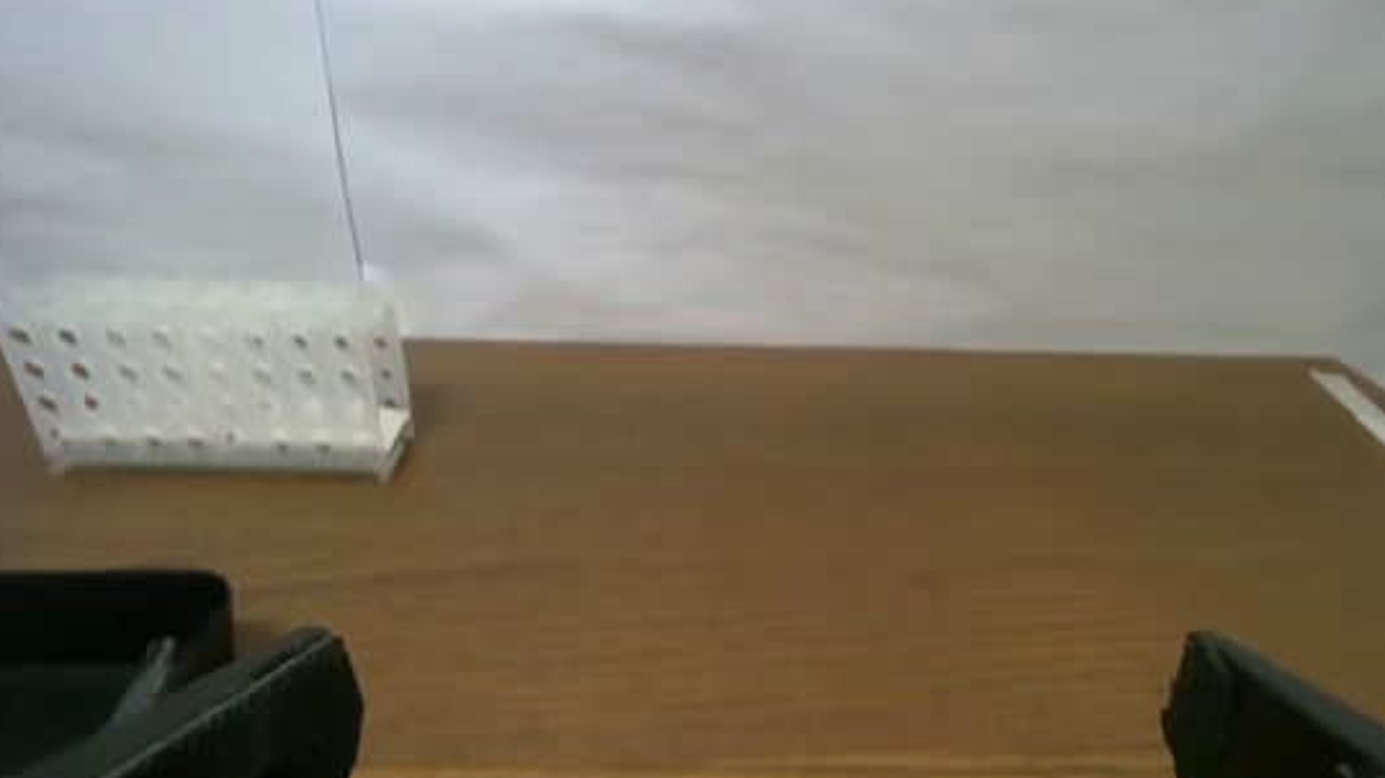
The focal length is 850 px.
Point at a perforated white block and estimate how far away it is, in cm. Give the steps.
Position in the image: (178, 374)
Opposite edges: (201, 465), (205, 285)
Size in the image = sqrt((205 - 201)**2 + (465 - 285)**2) = 180 px
Actual size ~ 10.0 cm
Depth = focal length * actual size / size in the image = 850 * 10.0 / 180 = 47.2 cm
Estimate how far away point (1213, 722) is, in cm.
8.9
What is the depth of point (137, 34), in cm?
51.2
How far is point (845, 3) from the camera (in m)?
0.547
